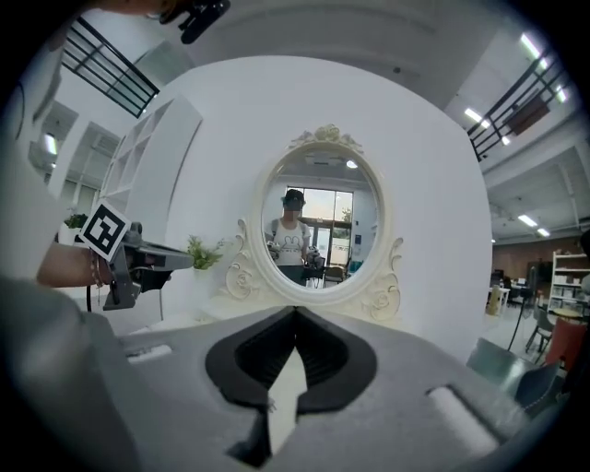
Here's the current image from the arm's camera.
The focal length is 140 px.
**What's the depth to pixel 272,194? (in millimetres)**
Roughly 554mm

**How far away does pixel 355,118 sit from the point where this was shot? (in millimetres)**
Roughly 523mm

**pixel 261,181 vs pixel 187,155, which is further away**
Pixel 187,155

**Estimate how far from the lens pixel 254,269 is. (in millimetres)**
Roughly 499mm

**Let me know the depth of pixel 344,114. (in millimetres)**
Roughly 532mm

**How far are pixel 355,118 and pixel 187,155 from each other? (in millimetres)**
Roughly 986mm

**the depth at pixel 340,262? (in millimetres)**
Roughly 510mm

